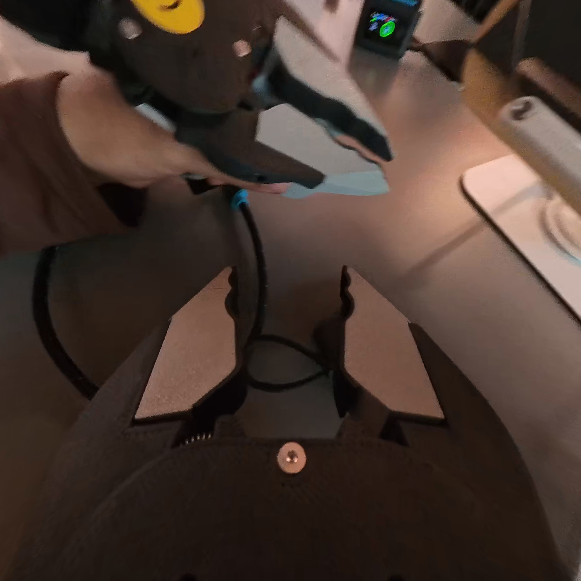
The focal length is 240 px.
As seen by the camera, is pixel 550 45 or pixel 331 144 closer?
pixel 331 144

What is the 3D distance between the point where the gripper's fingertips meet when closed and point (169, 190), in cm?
14.0

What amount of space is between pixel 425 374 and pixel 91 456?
0.284 ft

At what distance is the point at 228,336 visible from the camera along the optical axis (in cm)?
8.5

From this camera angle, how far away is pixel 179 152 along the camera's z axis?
122 mm

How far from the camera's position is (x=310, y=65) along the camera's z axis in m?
0.13

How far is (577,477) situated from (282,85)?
1.017 ft

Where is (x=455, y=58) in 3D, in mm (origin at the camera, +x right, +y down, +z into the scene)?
(249, -349, 368)

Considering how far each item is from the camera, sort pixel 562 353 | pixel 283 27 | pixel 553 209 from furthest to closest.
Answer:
pixel 553 209, pixel 562 353, pixel 283 27

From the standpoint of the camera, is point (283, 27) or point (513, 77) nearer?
point (283, 27)

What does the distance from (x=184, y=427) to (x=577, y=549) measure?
25.4 cm

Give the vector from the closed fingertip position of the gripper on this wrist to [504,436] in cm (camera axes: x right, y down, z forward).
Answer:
(5.1, 4.8, -9.5)

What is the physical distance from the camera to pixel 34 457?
13.3 cm

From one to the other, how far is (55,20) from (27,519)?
0.716ft

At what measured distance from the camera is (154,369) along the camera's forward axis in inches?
2.87

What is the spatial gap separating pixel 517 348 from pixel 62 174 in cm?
34.3

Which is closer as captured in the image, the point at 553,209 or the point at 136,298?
the point at 136,298

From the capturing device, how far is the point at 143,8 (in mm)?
88

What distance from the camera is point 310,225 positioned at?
0.22 meters

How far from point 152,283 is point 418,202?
0.25m

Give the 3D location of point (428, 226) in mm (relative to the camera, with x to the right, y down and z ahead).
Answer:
(133, -62, 235)

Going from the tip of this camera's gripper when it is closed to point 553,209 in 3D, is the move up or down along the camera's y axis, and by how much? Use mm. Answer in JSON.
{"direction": "up", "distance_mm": 71}

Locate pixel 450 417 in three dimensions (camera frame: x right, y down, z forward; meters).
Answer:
(0.040, 0.032, 0.062)

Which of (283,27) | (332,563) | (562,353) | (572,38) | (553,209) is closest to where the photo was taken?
(332,563)

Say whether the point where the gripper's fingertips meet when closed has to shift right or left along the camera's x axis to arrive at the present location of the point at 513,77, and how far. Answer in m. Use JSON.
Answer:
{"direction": "right", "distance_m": 0.150}

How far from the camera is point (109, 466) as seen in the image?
0.05 meters

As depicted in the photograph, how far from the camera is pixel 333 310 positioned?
189 mm
